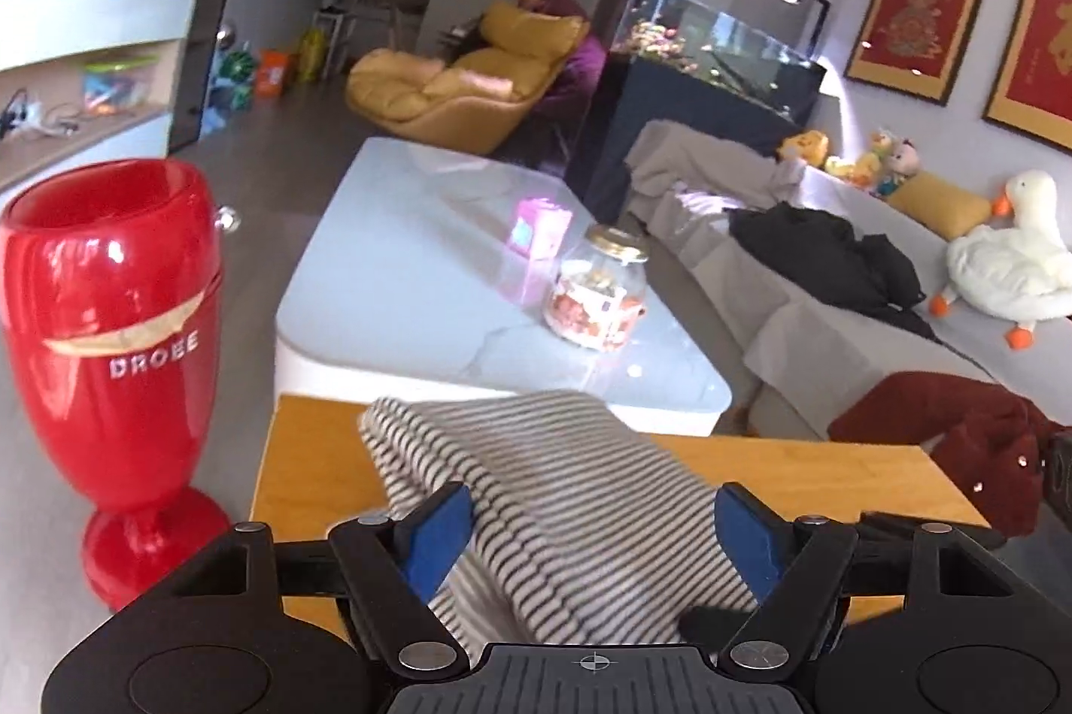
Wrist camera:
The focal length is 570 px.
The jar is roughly 11.7cm across.
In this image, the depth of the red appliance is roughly 34.4cm.
